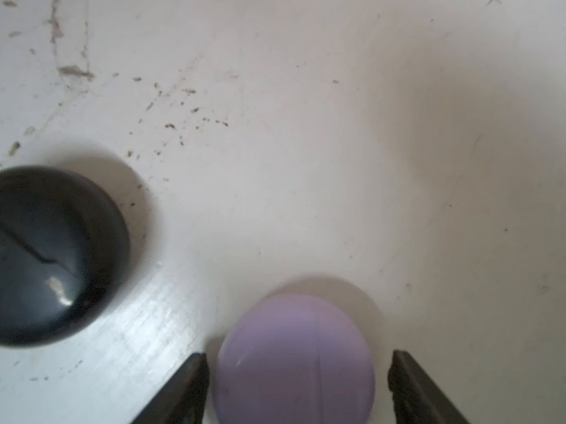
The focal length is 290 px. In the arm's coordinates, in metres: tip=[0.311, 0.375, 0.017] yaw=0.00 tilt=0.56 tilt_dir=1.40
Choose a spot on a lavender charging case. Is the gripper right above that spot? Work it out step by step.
Lavender charging case: pixel (293, 383)
Going straight down, the gripper lands at: (295, 369)
Gap right in the picture ≈ -0.002 m
Gap up in the picture ≈ 0.002 m
Picture right, in the arm's axes = (cos(yaw), sin(yaw)) = (cos(0.00), sin(0.00)) = (1.000, 0.000)
Picture up, in the arm's axes = (-sin(yaw), cos(yaw)) = (0.000, 1.000)
Move = gap right × picture right + gap up × picture up = -0.002 × (1.000, 0.000) + 0.002 × (0.000, 1.000) = (-0.002, 0.002) m
New position = tip + move = (0.311, 0.375) + (-0.002, 0.002) = (0.309, 0.377) m
Length of the move = √((-0.002)² + 0.002²) = 0.003 m
Lined up (within 0.02 m)? 0.003 < 0.02, so yes
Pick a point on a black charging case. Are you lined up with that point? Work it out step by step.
Black charging case: pixel (29, 254)
Going straight down, the gripper lands at: (295, 369)
Gap right in the picture ≈ -0.074 m
Gap up in the picture ≈ 0.037 m
Picture right, in the arm's axes = (cos(yaw), sin(yaw)) = (cos(0.00), sin(0.00)) = (1.000, 0.000)
Picture up, in the arm's axes = (-sin(yaw), cos(yaw)) = (0.000, 1.000)
Move = gap right × picture right + gap up × picture up = -0.074 × (1.000, 0.000) + 0.037 × (0.000, 1.000) = (-0.074, 0.037) m
New position = tip + move = (0.311, 0.375) + (-0.074, 0.037) = (0.237, 0.412) m
Length of the move = √((-0.074)² + 0.037²) = 0.083 m
Lined up (within 0.02 m)? 0.083 ≥ 0.02, so no
